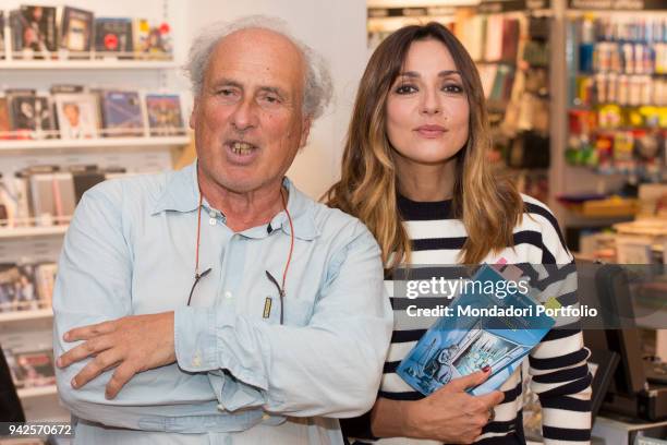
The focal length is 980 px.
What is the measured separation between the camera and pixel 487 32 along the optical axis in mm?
7906

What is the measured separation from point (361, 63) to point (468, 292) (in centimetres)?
214

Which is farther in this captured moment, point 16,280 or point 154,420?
point 16,280

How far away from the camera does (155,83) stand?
5.47 m

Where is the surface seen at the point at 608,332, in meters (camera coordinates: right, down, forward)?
(0.82, 0.32, 2.89)

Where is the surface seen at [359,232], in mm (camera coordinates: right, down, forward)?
(56, 23, 2129)

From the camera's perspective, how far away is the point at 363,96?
7.87ft

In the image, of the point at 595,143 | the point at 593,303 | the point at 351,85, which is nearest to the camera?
the point at 593,303

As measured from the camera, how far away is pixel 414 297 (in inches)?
89.5

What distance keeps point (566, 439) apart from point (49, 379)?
3.37 m

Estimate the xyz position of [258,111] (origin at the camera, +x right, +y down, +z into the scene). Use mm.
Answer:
(-155, -230, 2029)

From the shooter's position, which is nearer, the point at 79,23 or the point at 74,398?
the point at 74,398

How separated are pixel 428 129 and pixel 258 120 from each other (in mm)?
475

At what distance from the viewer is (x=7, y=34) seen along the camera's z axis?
4895mm

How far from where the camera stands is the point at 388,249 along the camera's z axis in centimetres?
228

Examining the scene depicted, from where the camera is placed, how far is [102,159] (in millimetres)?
5383

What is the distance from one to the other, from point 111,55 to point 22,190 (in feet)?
2.78

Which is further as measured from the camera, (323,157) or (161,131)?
(161,131)

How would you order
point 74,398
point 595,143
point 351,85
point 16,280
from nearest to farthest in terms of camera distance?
point 74,398, point 351,85, point 16,280, point 595,143

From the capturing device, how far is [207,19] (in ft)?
16.4

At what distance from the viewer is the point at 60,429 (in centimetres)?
195

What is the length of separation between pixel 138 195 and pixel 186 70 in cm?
36

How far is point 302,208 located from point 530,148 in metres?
6.37
